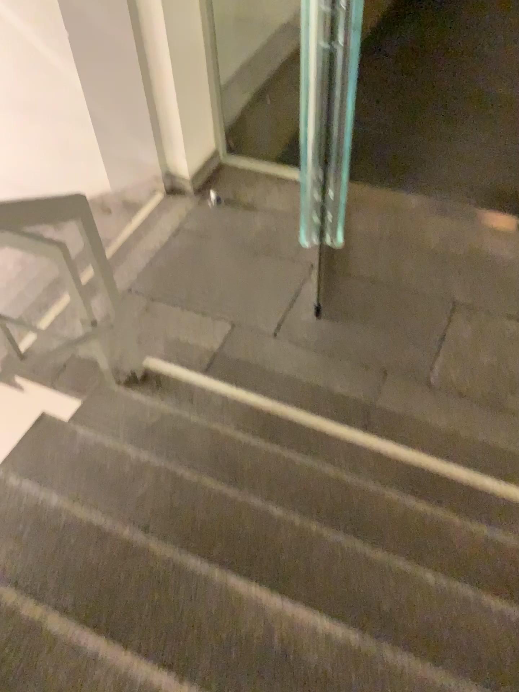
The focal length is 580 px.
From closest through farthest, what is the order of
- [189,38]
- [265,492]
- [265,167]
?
[265,492], [189,38], [265,167]

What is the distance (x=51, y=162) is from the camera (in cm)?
411

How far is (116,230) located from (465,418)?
233cm

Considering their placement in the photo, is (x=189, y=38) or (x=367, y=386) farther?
(x=189, y=38)

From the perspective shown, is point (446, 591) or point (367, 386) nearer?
point (446, 591)

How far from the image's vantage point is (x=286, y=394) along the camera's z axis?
8.69 ft

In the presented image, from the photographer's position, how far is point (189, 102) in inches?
133

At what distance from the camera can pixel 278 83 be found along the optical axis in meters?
4.64

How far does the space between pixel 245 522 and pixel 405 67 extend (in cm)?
426

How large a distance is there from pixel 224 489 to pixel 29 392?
1.91 metres

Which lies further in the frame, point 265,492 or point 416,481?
point 416,481

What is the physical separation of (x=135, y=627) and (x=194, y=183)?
2897 mm

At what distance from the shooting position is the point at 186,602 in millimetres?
1479

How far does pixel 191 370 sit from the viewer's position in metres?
2.71

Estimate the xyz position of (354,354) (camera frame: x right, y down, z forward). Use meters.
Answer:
(0.46, 0.07, 2.80)

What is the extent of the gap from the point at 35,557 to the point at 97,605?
231 mm

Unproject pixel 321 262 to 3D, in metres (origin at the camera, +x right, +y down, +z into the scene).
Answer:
(0.33, -0.40, 3.03)

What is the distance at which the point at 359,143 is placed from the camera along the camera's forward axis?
4027 millimetres

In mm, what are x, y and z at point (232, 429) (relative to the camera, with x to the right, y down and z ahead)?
(-101, 357, 2264)

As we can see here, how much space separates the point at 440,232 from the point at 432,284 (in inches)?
17.1

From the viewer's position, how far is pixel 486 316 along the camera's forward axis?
292cm

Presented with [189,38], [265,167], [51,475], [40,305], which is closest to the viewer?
[51,475]

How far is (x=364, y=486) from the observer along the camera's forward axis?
2.08 metres
